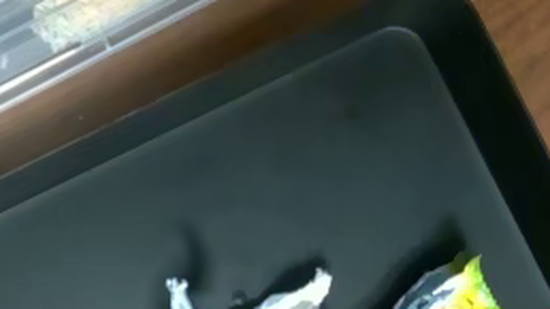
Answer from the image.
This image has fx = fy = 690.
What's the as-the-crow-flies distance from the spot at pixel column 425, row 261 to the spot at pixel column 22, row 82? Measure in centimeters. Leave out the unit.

20.0

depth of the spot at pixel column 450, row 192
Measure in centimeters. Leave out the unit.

32.2

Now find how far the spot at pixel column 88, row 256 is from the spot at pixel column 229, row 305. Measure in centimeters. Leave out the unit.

6.9

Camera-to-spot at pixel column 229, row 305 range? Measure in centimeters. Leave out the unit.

31.3

